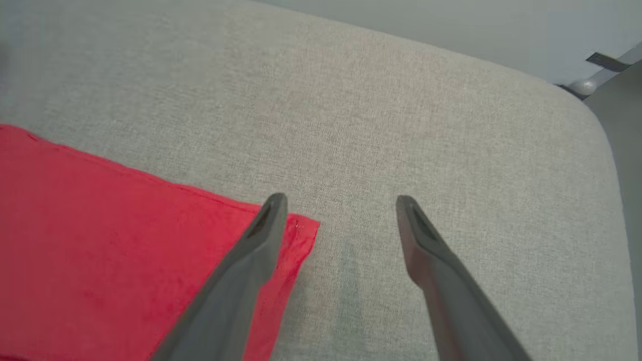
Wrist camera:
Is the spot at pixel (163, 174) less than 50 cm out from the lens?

Yes.

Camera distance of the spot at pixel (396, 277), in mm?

196 mm.

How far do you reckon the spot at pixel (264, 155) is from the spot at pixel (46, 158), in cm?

15.7 cm.

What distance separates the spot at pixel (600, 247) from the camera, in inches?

9.0 in.

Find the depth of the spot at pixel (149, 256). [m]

0.183 m.

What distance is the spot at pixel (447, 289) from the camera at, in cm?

7.0 cm.

